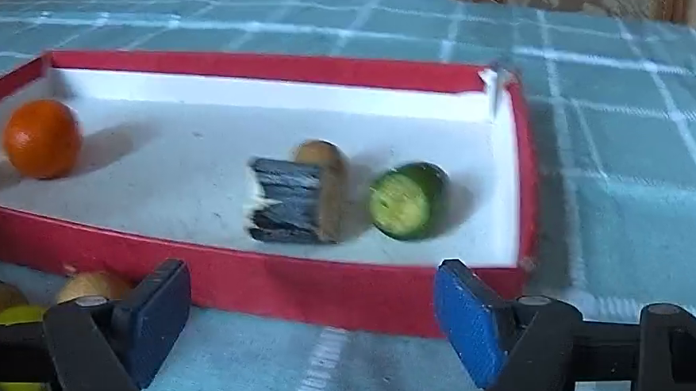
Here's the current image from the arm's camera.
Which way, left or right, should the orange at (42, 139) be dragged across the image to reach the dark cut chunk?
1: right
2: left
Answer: 1
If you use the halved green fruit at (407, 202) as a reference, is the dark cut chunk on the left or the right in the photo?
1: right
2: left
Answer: 2
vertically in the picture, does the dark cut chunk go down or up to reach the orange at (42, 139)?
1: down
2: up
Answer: 2
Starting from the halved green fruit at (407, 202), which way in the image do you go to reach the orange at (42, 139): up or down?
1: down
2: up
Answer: 2
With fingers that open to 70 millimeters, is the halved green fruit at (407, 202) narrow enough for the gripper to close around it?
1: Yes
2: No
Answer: 1
